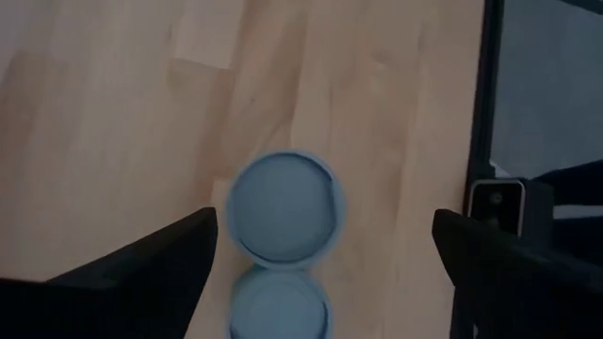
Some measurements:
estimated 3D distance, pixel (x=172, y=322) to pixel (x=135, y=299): 0.02 m
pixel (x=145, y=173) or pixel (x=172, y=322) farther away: pixel (x=145, y=173)
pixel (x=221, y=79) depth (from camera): 0.22 m
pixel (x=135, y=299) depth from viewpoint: 0.06 m
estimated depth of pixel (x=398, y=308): 0.23 m
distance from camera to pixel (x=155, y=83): 0.21 m
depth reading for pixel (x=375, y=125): 0.24 m
